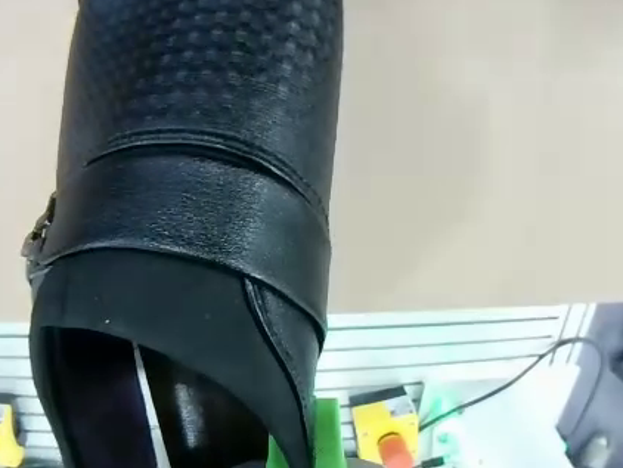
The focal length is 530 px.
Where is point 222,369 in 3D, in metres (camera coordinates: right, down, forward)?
(-0.016, 0.024, 0.094)

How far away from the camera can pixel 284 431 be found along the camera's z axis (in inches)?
3.94

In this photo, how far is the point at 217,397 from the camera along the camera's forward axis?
0.142 metres

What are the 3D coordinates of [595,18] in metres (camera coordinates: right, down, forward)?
(0.214, -0.167, 0.348)

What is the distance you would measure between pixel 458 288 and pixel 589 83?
199 millimetres

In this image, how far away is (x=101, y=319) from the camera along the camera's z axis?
0.293 ft

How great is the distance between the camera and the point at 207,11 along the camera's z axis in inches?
4.39

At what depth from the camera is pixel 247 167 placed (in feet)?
0.343

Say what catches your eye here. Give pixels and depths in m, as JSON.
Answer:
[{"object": "lifted shoe", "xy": [204, 138], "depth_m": 0.104}]

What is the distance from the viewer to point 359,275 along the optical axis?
410 millimetres

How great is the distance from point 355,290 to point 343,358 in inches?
8.85

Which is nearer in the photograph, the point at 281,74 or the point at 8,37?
the point at 281,74

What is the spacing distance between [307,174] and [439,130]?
0.277 meters

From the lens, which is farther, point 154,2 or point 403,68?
point 403,68

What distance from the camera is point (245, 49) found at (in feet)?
0.363

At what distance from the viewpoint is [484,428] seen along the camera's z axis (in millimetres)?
622

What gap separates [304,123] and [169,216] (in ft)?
0.125

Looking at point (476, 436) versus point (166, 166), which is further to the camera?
point (476, 436)
